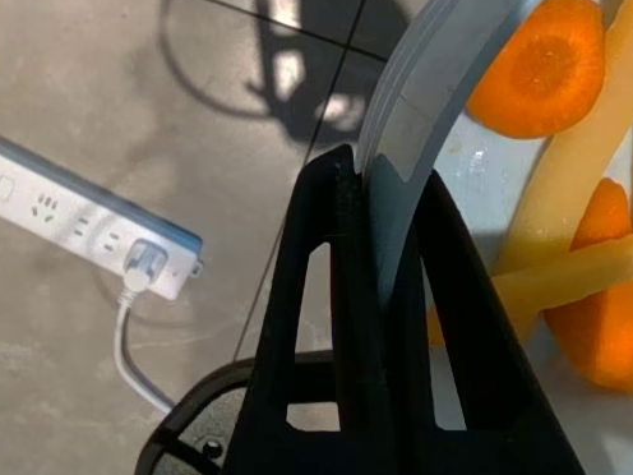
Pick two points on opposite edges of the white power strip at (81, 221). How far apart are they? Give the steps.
Actual size: about 6.4 cm
Edge pixels: (67, 250), (99, 186)
Apparent size = sqrt((99 - 67)^2 + (250 - 186)^2) = 72 px
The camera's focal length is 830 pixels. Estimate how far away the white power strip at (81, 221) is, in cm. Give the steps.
Depth = focal length * actual size / apparent size = 830 * 6.4 / 72 = 73.8 cm
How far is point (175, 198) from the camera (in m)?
0.76
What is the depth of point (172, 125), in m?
0.74
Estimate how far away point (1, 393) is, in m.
0.84
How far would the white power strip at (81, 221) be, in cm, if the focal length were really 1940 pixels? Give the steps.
Depth = focal length * actual size / apparent size = 1940 * 6.4 / 72 = 172.4 cm
